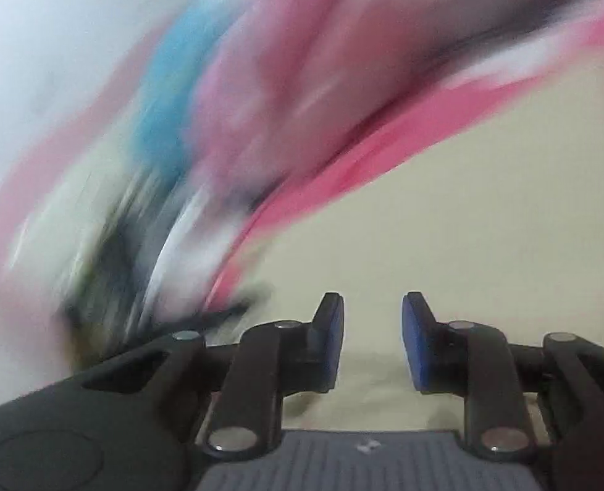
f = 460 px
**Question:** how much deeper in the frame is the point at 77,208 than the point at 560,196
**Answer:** 112.9 cm

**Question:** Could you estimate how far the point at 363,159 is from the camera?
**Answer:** 56.0 cm

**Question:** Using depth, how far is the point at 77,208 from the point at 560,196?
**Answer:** 141.1 cm

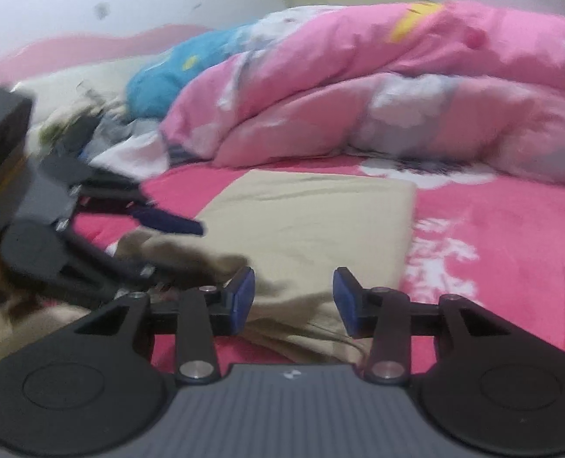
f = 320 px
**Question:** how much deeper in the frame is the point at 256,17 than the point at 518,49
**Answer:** 157.5 cm

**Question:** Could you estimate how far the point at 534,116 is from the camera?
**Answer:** 34.1 cm

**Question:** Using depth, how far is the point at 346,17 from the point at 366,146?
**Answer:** 25.2 cm

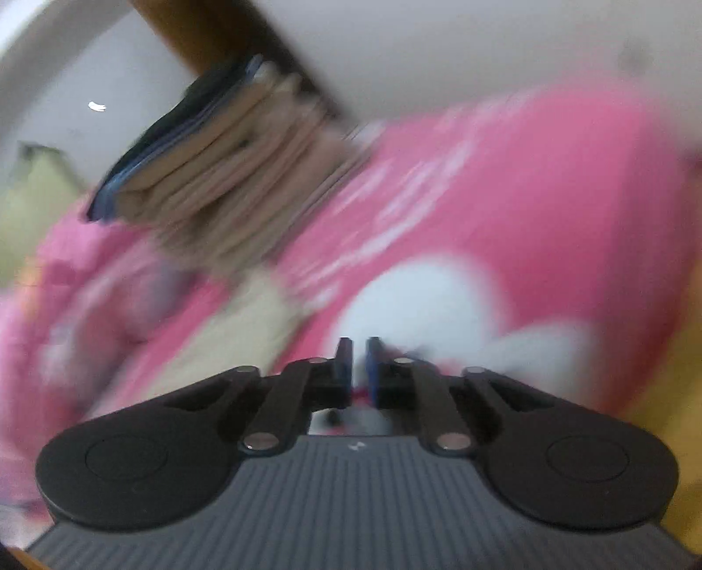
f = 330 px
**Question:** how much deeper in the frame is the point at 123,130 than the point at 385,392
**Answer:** 175.6 cm

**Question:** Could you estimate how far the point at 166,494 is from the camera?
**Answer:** 3.9 cm

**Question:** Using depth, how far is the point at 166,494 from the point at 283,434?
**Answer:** 2.7 cm

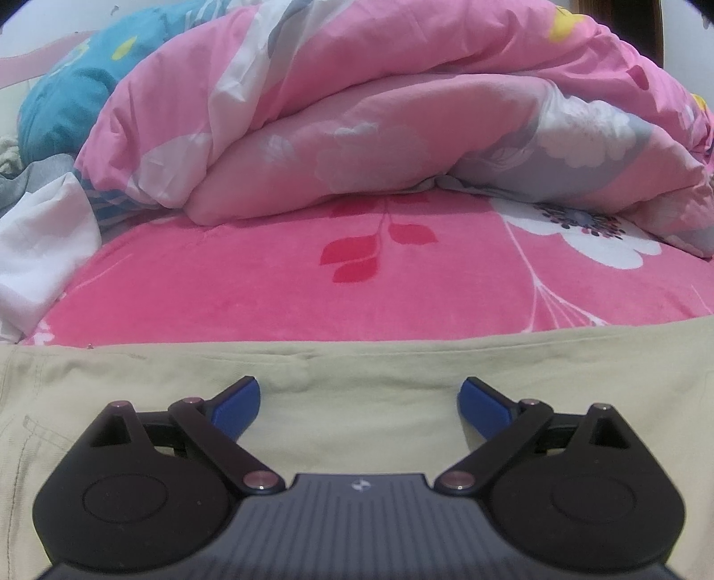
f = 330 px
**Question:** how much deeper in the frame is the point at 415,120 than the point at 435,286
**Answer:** 5.0 cm

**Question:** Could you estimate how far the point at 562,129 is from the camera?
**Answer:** 26.2 cm

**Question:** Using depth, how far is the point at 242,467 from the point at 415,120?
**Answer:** 31.2 cm

